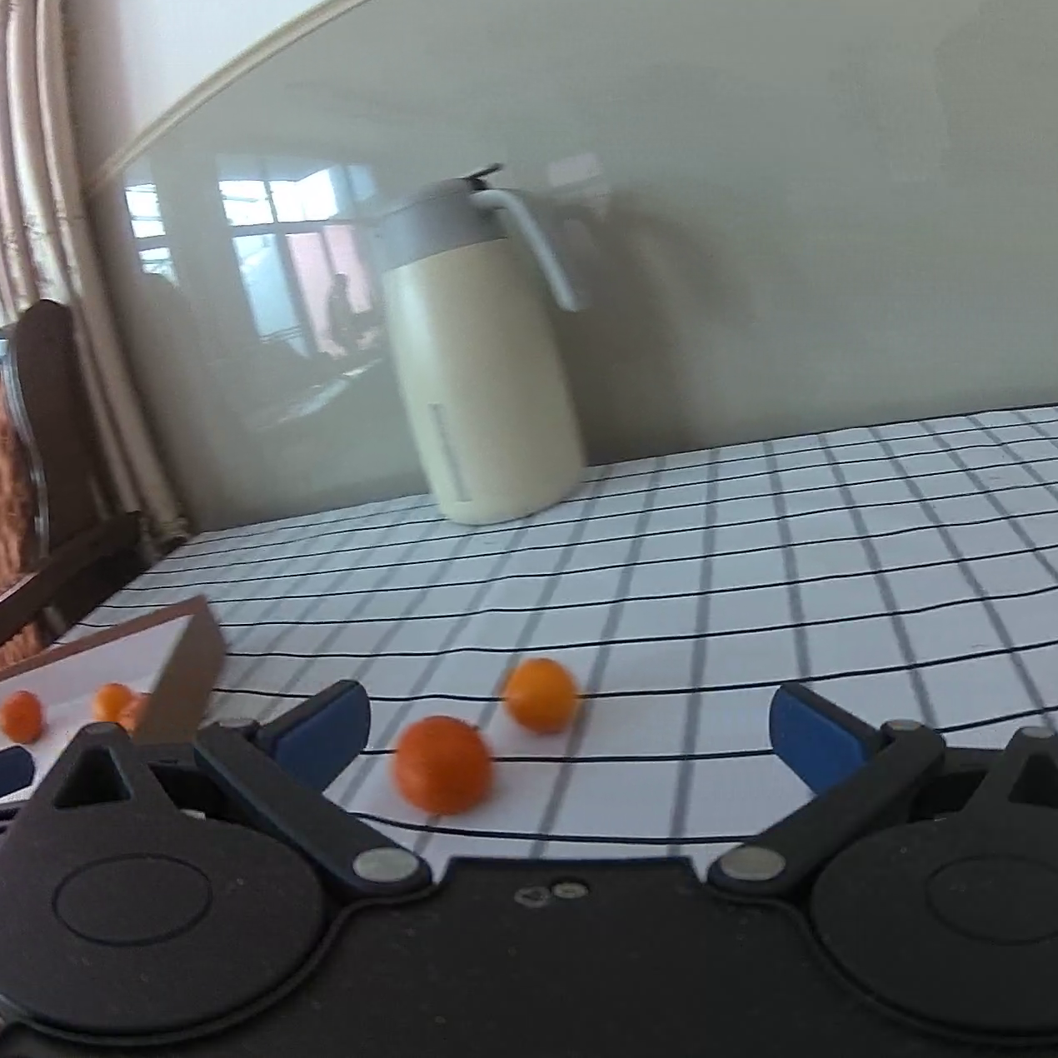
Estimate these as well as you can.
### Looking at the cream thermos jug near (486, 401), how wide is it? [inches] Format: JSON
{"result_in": 4.9}

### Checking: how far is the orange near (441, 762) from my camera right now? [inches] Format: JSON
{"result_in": 8.4}

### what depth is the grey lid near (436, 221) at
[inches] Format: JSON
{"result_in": 16.1}

